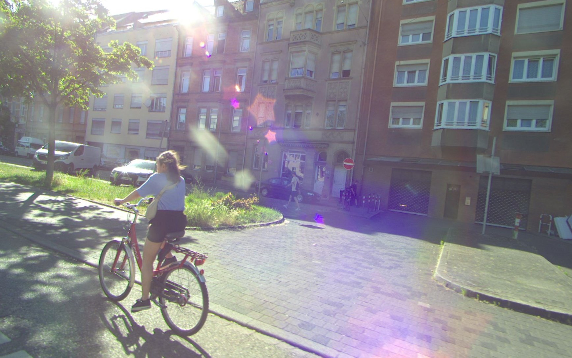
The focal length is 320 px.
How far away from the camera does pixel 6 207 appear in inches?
311

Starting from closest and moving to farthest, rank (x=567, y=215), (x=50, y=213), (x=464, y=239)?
(x=50, y=213), (x=464, y=239), (x=567, y=215)

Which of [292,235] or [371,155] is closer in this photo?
[292,235]

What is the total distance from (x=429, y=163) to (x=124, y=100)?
105 ft

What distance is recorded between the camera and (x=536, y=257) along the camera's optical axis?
899cm

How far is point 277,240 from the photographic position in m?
8.17

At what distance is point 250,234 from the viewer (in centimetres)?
836

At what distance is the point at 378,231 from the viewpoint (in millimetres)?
11988

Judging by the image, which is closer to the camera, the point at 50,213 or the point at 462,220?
the point at 50,213

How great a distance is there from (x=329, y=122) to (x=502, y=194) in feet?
42.1

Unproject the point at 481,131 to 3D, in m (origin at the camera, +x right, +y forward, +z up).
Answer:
(11.39, 19.13, 2.65)

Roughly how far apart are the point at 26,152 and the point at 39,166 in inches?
990

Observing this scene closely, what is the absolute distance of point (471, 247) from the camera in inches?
376

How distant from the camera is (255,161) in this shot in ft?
94.0

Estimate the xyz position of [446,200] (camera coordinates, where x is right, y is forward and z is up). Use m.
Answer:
(10.07, 20.52, -1.28)

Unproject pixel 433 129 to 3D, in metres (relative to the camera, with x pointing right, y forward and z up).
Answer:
(9.32, 20.75, 3.00)

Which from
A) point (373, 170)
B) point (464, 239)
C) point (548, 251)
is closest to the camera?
point (464, 239)

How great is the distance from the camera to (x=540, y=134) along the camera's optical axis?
18.1 metres

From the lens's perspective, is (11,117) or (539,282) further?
(11,117)

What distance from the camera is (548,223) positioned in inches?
703

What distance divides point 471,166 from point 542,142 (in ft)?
12.8

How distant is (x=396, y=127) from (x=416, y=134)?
1.38 meters

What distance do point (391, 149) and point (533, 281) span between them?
16.2 m
